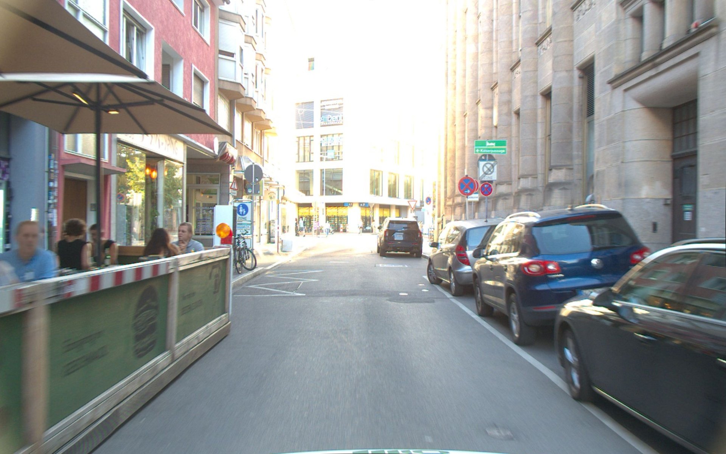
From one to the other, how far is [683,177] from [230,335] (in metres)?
8.92

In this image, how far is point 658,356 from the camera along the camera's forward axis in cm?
406

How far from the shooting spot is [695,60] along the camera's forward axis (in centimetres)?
991

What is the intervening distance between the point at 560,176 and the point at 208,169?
54.1ft

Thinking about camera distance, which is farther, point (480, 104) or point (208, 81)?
point (480, 104)

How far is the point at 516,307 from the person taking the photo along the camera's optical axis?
826 cm

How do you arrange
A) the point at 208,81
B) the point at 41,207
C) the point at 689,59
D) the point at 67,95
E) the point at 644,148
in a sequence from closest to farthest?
1. the point at 67,95
2. the point at 689,59
3. the point at 41,207
4. the point at 644,148
5. the point at 208,81

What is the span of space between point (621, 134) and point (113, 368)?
1098cm

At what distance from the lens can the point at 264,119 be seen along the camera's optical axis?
33.2 m

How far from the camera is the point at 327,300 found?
40.3ft

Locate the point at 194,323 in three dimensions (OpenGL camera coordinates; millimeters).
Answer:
(-1959, -1072, -6850)

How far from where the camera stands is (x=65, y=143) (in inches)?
463

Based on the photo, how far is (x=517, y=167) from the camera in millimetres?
23606

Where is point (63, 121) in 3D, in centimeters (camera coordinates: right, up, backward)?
(-418, 133, -834)

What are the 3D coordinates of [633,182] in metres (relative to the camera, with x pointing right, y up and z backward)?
(5.29, 0.77, -12.19)

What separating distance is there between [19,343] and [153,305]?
213 cm

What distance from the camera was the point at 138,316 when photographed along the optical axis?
16.8 ft

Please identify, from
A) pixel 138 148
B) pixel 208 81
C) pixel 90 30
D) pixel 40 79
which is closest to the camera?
pixel 90 30

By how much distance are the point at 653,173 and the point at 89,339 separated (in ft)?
36.0

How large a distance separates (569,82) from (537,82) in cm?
346

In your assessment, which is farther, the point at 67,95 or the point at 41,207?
the point at 41,207

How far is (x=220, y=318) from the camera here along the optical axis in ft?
26.1

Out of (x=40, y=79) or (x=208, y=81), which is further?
(x=208, y=81)
